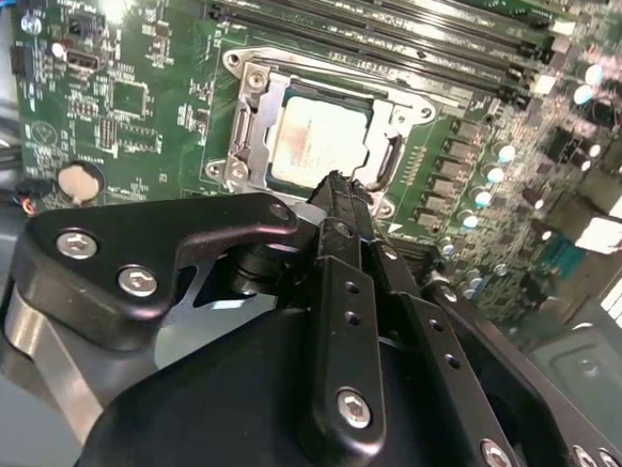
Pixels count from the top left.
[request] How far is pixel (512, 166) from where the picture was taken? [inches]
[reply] Close to 8.7 inches.
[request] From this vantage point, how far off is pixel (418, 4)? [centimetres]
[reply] 17.6 centimetres from the camera.
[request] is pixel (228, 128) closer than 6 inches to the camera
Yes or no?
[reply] no
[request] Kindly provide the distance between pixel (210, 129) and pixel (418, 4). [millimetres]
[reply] I'd say 110 millimetres.
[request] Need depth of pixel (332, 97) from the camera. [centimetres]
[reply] It's roughly 19.5 centimetres from the lens.
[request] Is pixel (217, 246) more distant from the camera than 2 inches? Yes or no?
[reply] yes
